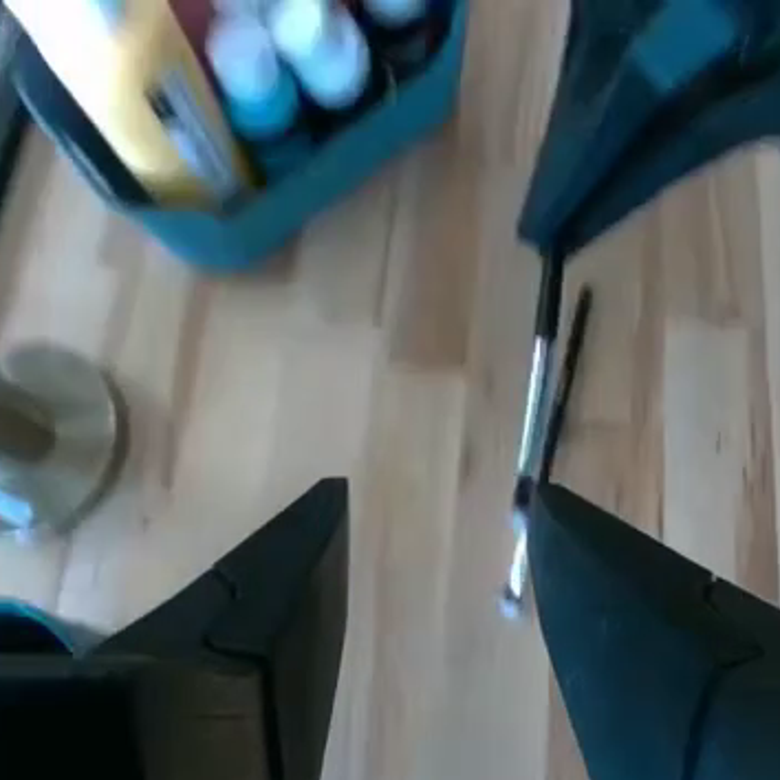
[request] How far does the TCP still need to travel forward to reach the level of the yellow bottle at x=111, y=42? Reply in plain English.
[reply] About 179 millimeters along the axis.
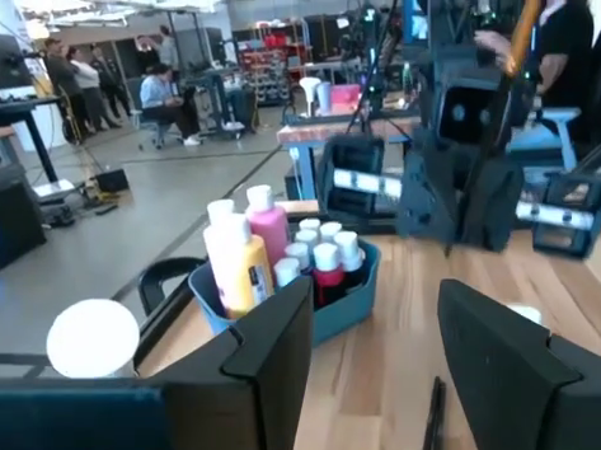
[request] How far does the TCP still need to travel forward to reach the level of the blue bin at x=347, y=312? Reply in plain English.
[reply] About 312 millimeters along the axis.
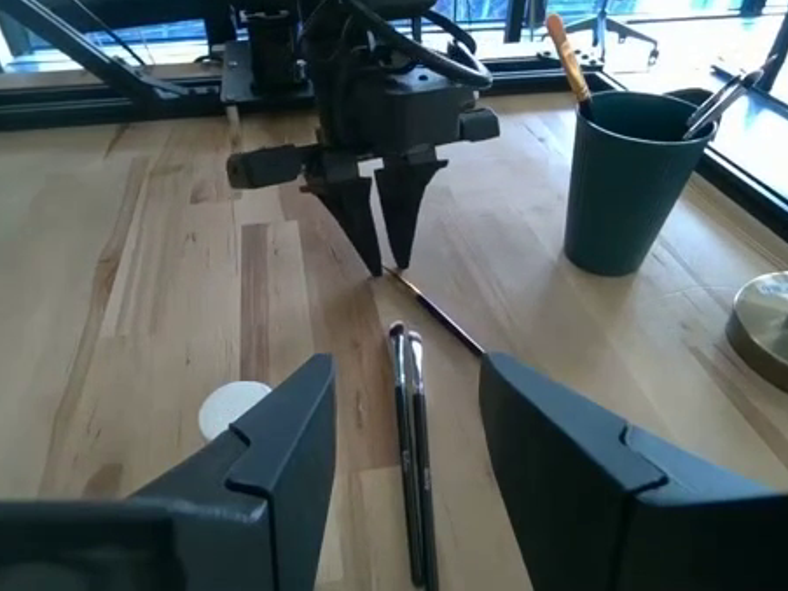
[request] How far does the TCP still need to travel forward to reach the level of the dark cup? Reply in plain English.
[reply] About 238 millimeters along the axis.
